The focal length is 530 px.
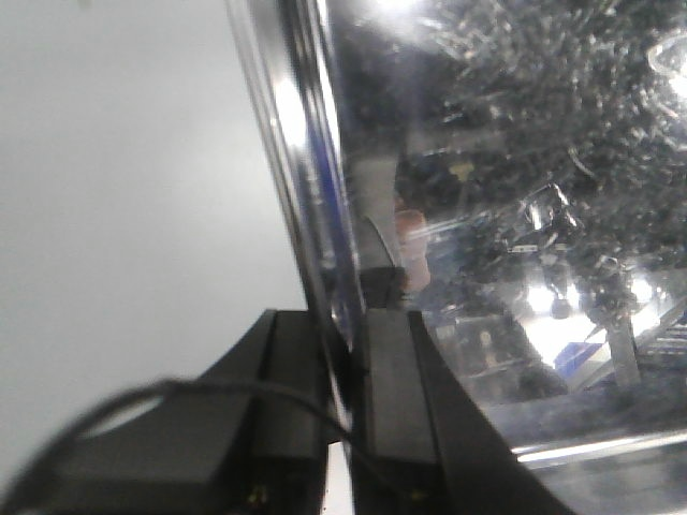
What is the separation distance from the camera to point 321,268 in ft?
0.369

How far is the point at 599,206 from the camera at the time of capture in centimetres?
18.5

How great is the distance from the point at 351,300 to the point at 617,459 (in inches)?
6.97

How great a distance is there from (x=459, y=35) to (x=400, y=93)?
26 mm

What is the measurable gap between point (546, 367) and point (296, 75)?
0.144 m

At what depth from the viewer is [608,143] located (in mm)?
180

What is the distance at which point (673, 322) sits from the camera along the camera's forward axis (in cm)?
20.0

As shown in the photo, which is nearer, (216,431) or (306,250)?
(216,431)

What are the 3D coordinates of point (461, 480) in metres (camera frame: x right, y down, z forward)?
(0.016, 0.030, 0.064)

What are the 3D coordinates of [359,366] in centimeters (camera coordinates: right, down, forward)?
(0.5, 2.4, 9.6)

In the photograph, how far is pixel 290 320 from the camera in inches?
4.20

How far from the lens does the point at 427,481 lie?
2.67 inches

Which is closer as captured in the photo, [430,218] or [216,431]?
[216,431]

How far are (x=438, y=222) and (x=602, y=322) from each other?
0.240 feet

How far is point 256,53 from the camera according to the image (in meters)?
0.225

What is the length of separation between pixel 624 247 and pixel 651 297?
0.081ft

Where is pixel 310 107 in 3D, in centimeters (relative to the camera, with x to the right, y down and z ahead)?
(-0.7, -4.3, 18.2)

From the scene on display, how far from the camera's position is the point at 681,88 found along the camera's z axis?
17.2 centimetres

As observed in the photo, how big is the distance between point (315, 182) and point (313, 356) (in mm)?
88

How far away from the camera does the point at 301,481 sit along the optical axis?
7.2cm

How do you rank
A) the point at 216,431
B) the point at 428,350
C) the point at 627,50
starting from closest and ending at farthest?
1. the point at 216,431
2. the point at 428,350
3. the point at 627,50

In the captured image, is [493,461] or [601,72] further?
[601,72]

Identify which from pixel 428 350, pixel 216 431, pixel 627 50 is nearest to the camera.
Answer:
pixel 216 431
